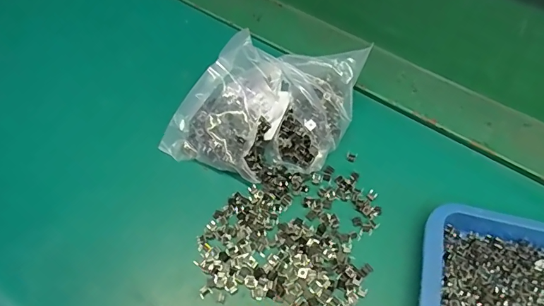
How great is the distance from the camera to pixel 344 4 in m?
0.454

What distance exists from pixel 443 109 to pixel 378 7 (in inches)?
5.66

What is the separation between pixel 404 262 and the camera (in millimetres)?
319

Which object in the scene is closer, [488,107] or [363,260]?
[363,260]

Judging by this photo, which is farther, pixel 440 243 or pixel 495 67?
pixel 495 67

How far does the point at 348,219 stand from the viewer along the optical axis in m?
0.332

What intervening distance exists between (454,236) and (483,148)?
3.43 inches

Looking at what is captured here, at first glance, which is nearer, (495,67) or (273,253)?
(273,253)

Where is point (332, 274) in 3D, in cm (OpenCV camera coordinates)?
(4.3, 8.7, 30.9)

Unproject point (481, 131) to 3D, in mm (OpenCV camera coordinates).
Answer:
(178, -18, 367)

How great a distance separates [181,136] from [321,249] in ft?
0.465

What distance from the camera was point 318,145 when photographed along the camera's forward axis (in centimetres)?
34.2

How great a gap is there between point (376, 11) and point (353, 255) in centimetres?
26.6

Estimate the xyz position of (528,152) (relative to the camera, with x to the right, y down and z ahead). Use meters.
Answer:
(0.212, -0.001, 0.357)

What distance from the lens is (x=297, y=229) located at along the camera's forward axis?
1.060ft

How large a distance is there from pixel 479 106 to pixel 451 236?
0.127 m

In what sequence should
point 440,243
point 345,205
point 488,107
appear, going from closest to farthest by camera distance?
point 440,243 < point 345,205 < point 488,107

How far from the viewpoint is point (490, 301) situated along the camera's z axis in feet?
0.977

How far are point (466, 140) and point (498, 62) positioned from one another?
10.8 cm

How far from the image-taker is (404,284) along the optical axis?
31.0 centimetres

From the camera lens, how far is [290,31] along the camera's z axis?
424mm

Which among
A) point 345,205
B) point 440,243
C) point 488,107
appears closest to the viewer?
point 440,243

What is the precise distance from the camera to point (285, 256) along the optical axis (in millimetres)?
316
